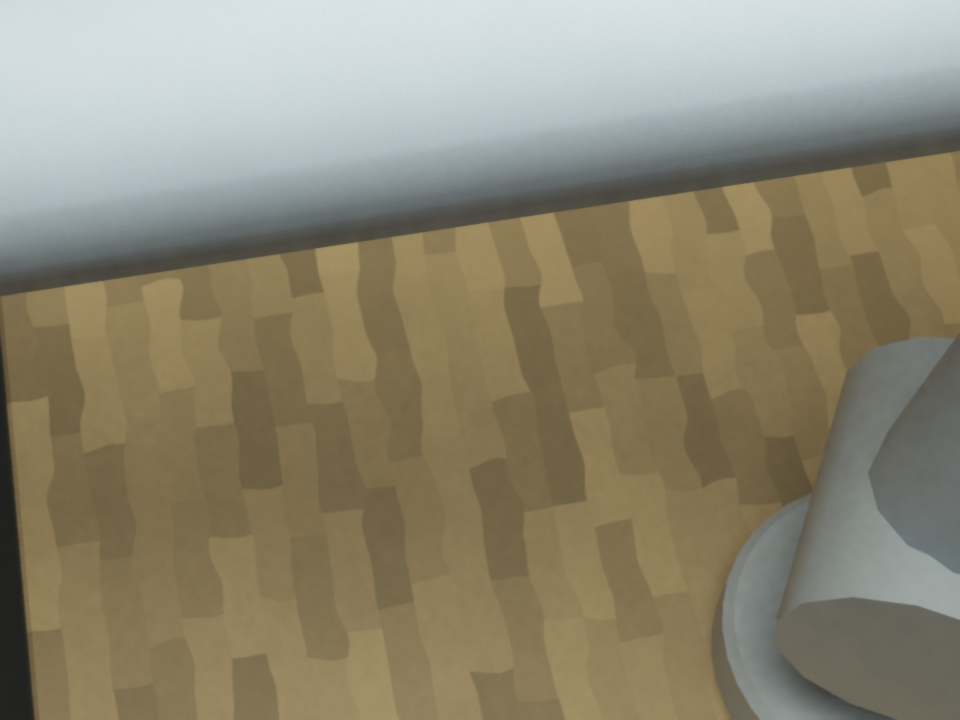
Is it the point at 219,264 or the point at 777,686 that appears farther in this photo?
the point at 219,264

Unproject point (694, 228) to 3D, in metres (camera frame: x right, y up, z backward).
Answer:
(0.098, 0.060, -0.930)

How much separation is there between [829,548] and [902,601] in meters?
0.037

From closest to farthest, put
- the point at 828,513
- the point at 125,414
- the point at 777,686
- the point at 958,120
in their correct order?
the point at 958,120 → the point at 828,513 → the point at 777,686 → the point at 125,414

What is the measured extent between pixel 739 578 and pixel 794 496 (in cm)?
7.2

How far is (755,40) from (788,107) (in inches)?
0.64

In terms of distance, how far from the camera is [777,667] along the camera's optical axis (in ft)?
2.601

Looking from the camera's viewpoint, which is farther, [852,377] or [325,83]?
[852,377]

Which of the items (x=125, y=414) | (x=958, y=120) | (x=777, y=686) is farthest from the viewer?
(x=125, y=414)

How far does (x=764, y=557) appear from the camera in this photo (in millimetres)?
815

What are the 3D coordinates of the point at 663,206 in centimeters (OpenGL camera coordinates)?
(8.4, 7.0, -93.5)

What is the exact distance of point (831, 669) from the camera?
2.378 ft

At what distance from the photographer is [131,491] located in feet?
2.785

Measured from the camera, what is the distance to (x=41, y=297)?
89.1 cm

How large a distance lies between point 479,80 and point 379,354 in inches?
18.76

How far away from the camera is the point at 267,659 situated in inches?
32.18

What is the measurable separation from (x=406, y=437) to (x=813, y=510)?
211mm

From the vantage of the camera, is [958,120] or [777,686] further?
[777,686]

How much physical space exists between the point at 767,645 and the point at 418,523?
0.505 feet

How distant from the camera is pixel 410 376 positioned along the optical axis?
2.899 feet

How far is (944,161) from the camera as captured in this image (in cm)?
95.8

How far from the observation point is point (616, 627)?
0.834m

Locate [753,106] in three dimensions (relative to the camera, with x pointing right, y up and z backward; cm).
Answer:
(5.6, 5.2, -41.5)
